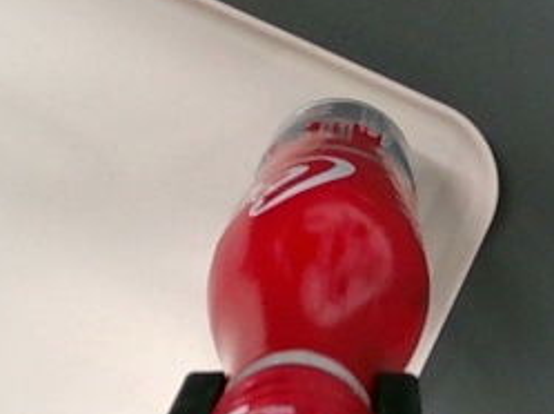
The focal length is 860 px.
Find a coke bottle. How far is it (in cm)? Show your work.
Pixel: (314, 268)
Opposite edges: (214, 336), (416, 345)
Size in pixels = √((416 − 214)² + (345 − 336)²) = 202 px
Actual size ≈ 4.0 cm
Depth = focal length × actual size / size in pixels = 860 × 4.0 / 202 = 17.0 cm
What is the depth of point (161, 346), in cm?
34.8
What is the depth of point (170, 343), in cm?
34.8
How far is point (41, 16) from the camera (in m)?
0.349
